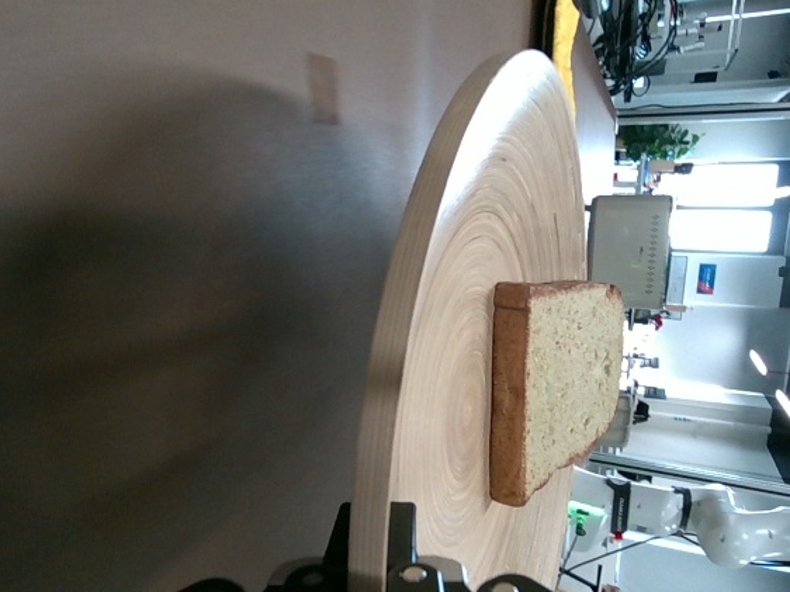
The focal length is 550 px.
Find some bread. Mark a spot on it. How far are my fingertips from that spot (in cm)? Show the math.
Where the fingertips would meet: pixel (377, 534), depth ≈ 16.4 cm
Bread: pixel (558, 329), depth ≈ 27.0 cm
Ahead = object depth − fingertip depth = 27.0 − 16.4 = 10.6 cm
Right of the fingertips ≈ 8.3 cm
Down from the fingertips ≈ -6.1 cm
Straight-line distance = √(ahead² + right² + down²) = √(10.6² + 8.3² + (-6.1)²) = 14.8 cm
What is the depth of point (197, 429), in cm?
19.4
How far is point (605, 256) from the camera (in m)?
1.205
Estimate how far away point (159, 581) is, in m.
0.182
